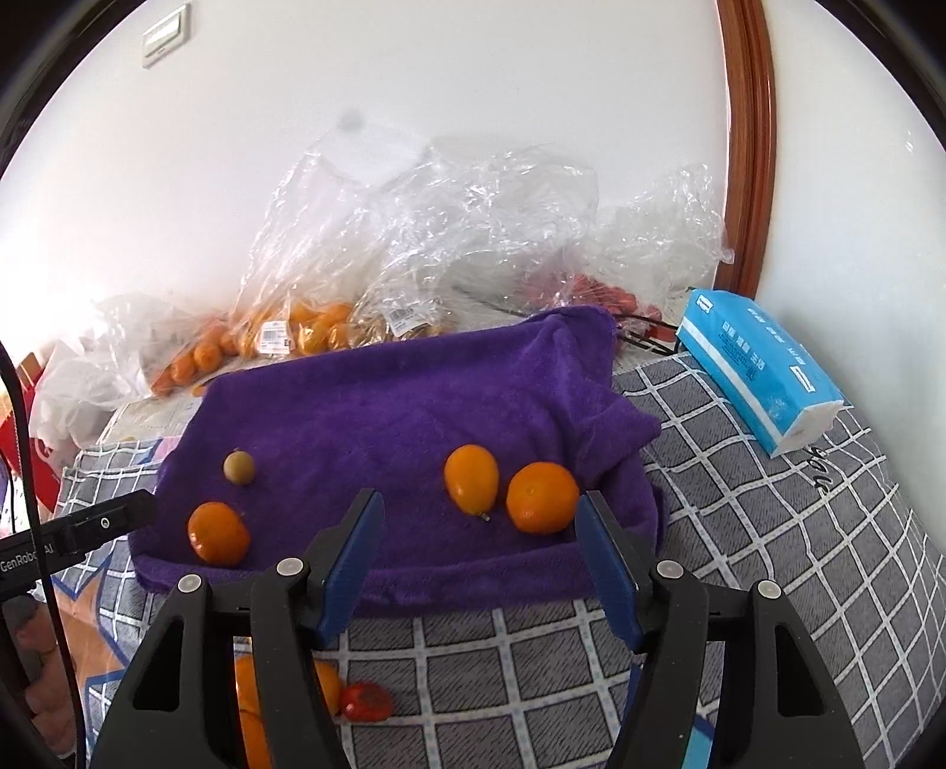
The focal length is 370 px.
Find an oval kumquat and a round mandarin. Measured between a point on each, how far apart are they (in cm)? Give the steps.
Oval kumquat: at (471, 478), depth: about 20.2 cm
Round mandarin: at (542, 497), depth: about 18.3 cm
Difference in the image plane: about 3.8 cm
Depth difference = 20.2 - 18.3 = 1.9 cm
Total distance = sqrt(difference in the image plane^2 + depth difference^2) = sqrt(3.8^2 + 1.9^2) = 4.2 cm
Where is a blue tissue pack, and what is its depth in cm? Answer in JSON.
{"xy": [763, 367], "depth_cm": 20.9}
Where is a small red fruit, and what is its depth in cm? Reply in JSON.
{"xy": [368, 703], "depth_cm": 11.6}
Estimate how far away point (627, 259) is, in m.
0.36
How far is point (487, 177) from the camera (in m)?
0.21
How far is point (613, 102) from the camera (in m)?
0.32
